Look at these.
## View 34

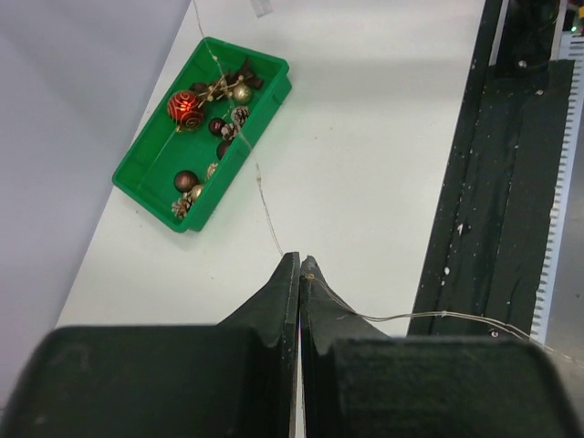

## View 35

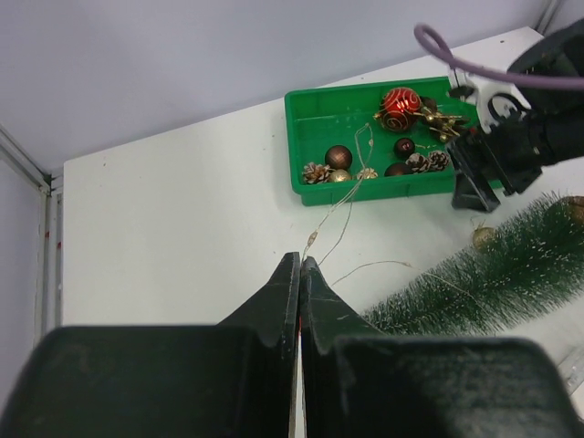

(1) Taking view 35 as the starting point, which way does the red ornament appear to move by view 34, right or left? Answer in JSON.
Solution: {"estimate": "left"}
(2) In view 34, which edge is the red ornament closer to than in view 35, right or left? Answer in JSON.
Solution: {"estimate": "left"}
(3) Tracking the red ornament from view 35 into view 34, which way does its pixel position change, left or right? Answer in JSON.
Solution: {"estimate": "left"}
